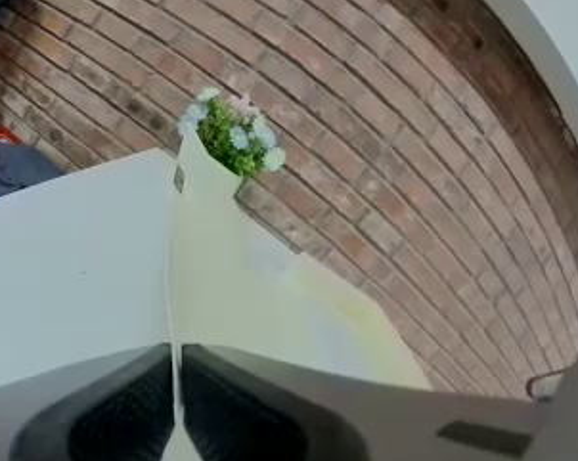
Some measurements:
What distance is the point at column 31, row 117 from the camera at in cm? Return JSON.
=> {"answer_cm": 48.6}
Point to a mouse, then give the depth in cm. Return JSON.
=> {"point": null, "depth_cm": null}
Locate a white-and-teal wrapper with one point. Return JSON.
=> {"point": null}
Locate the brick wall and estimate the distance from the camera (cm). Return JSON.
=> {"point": [355, 64], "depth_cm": 57.0}
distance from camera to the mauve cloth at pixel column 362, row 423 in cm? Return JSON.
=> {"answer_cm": null}
